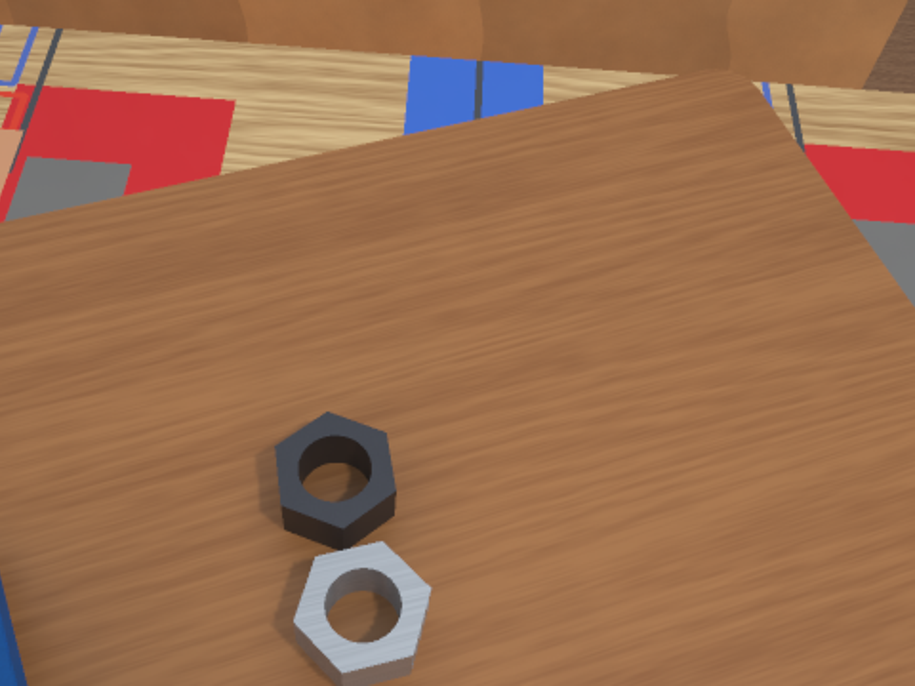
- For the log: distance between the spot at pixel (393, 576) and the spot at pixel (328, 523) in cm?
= 2
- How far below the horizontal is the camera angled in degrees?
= 56
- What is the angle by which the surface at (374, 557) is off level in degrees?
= 1
